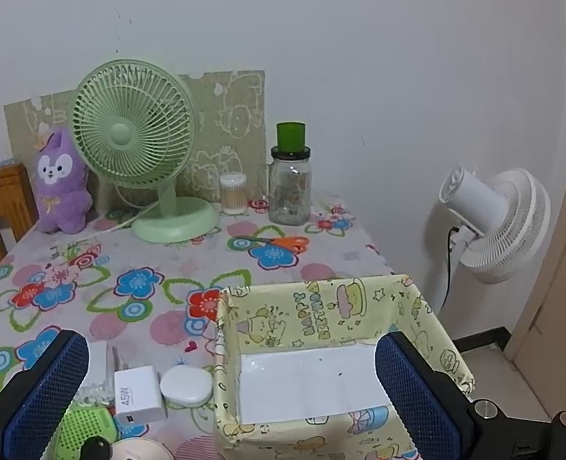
The distance between the camera and the yellow cartoon-print box at column 322, row 368 comes out to 35 centimetres.
The spot at column 400, row 155 appears at a camera distance of 79 centimetres.
Along the camera's viewing axis, the spot at column 35, row 148 is 62 centimetres out.
Measured from the camera, the spot at column 294, row 124 is 60 centimetres away.
In camera coordinates, the spot at column 367, row 61 has a depth of 68 centimetres.
Looking through the camera, the spot at column 84, row 442 is about 23 centimetres away.
